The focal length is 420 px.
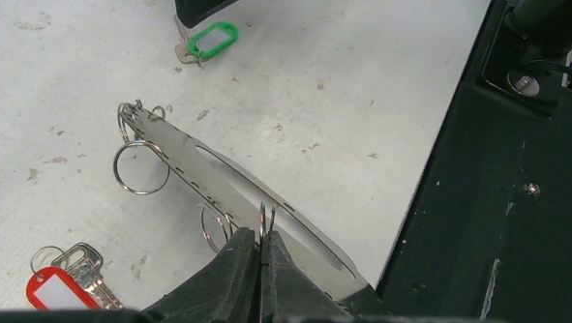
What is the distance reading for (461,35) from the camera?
40.3cm

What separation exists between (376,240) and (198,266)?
115mm

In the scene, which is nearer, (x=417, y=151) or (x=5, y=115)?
(x=5, y=115)

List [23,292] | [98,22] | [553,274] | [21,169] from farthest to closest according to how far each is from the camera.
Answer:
[98,22]
[553,274]
[21,169]
[23,292]

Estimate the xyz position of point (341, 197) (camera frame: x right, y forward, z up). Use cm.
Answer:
(3.7, 28.3, -2.5)

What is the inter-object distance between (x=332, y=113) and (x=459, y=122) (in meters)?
0.107

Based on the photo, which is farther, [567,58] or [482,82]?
[567,58]

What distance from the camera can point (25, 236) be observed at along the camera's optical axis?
0.228 m

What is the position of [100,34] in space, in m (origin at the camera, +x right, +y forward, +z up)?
(-0.140, 0.316, 0.095)

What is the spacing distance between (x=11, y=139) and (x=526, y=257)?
0.348m

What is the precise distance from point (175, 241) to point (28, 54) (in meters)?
0.176

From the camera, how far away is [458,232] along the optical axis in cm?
28.7

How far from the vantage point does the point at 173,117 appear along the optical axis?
290 millimetres

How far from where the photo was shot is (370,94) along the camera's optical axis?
33.9 centimetres

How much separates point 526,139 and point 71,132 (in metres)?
0.344

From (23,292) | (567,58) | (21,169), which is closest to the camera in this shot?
(23,292)

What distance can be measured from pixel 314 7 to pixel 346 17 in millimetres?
31

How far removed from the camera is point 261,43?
34.5 cm

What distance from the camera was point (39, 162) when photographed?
0.253 metres

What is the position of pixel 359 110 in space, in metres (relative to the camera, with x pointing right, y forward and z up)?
(0.057, 0.328, 0.039)

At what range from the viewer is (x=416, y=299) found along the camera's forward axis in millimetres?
255

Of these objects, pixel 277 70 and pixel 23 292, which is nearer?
pixel 23 292

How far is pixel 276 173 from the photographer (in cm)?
28.3
